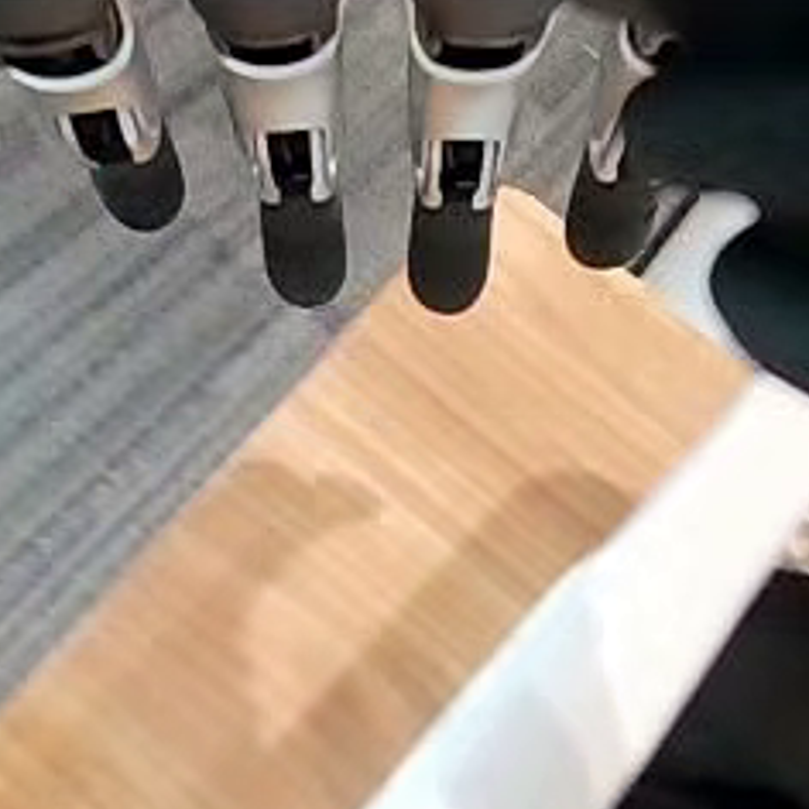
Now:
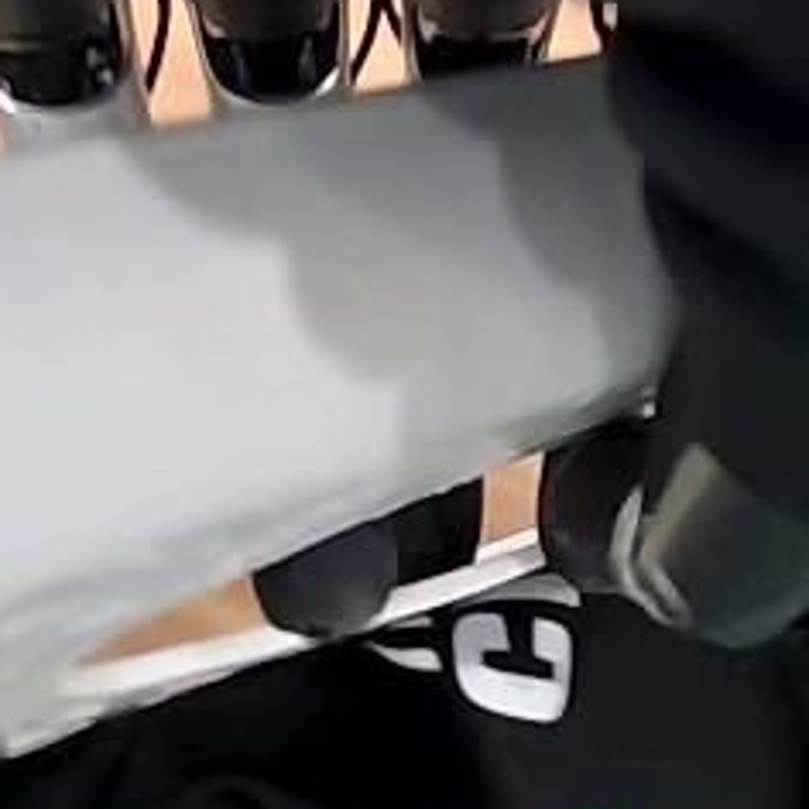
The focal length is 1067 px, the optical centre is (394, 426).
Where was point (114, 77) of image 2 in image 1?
on the gripper
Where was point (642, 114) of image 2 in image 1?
on the gripper
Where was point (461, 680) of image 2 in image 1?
out of view
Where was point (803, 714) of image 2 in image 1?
out of view
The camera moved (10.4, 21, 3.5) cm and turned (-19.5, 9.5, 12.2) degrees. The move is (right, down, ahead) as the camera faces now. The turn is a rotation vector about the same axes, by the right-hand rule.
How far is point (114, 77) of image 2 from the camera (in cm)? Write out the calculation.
In image 1: it moves with the camera, so can't triangulate
Depth by eye ≈ 9.8 cm
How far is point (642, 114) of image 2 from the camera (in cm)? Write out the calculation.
In image 1: it moves with the camera, so can't triangulate
Depth by eye ≈ 6.5 cm
